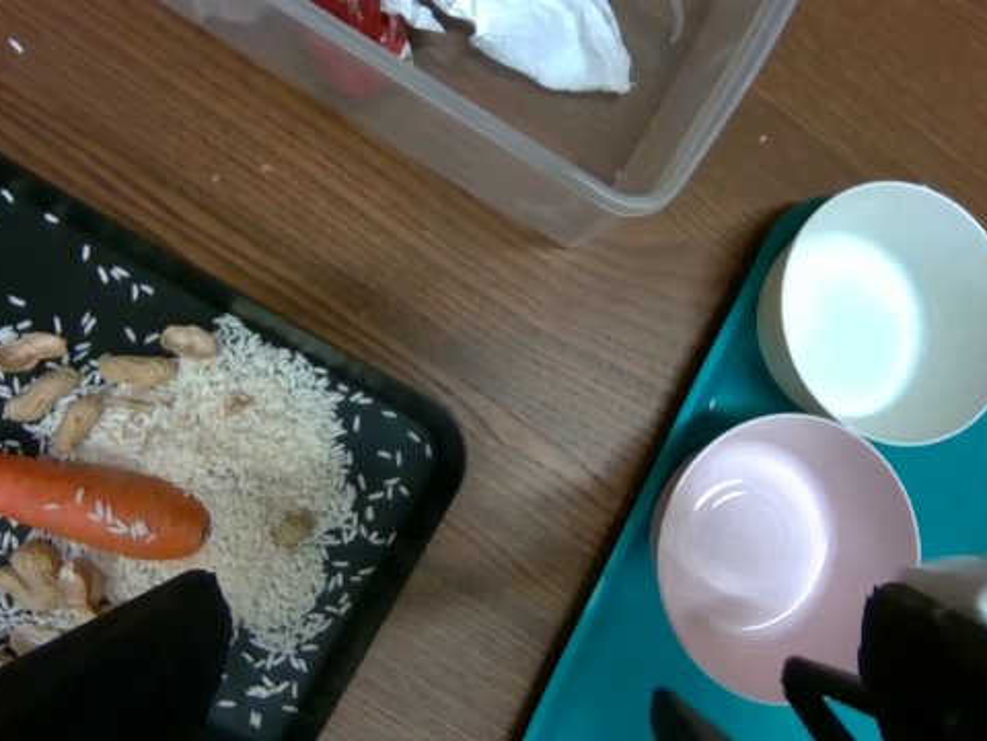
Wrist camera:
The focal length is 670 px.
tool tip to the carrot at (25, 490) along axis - 13.4 centimeters
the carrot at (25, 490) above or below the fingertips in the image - Above
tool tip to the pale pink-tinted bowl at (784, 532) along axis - 18.6 centimeters
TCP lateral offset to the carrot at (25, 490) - Left by 19.8 centimeters
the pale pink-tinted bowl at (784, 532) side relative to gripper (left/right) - Right
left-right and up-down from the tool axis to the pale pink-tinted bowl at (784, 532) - Right by 11.5 centimeters; down by 14.0 centimeters
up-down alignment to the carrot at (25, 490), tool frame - Down by 7.8 centimeters
